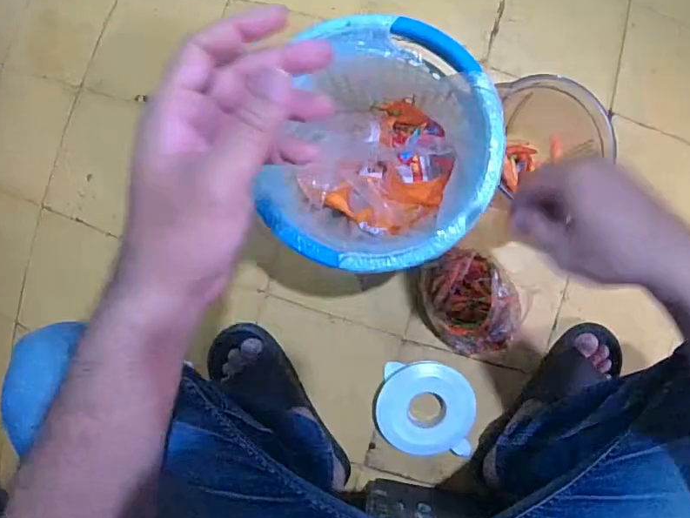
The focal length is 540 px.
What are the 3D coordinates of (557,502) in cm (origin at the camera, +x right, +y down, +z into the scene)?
(18.2, 22.0, 41.4)

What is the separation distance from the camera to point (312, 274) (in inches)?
28.69

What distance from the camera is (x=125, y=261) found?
0.240m

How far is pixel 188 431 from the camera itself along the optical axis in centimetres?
37.5

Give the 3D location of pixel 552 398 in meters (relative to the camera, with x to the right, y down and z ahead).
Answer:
(0.255, 0.179, 0.623)

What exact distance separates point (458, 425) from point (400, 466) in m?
0.109

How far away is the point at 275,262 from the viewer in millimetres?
725

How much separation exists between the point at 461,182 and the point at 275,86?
303mm

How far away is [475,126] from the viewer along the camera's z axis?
0.482 metres

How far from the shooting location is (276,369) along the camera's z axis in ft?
2.297

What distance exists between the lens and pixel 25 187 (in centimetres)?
75.8

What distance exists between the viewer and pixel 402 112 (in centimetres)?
64.1

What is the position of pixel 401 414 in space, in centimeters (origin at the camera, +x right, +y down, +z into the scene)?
(7.3, 20.9, 69.8)

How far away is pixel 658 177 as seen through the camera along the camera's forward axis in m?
0.673
